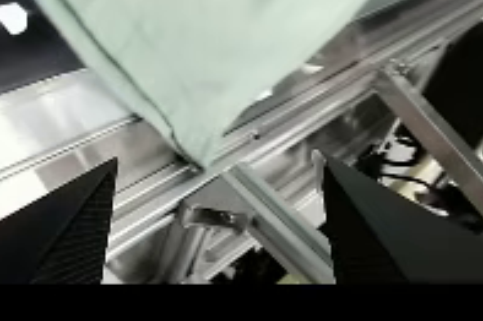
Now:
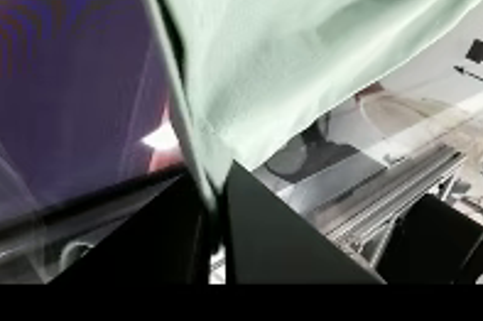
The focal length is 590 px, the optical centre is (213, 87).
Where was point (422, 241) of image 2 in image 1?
[471, 71]
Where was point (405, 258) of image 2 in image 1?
[450, 89]
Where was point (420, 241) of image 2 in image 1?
[468, 71]
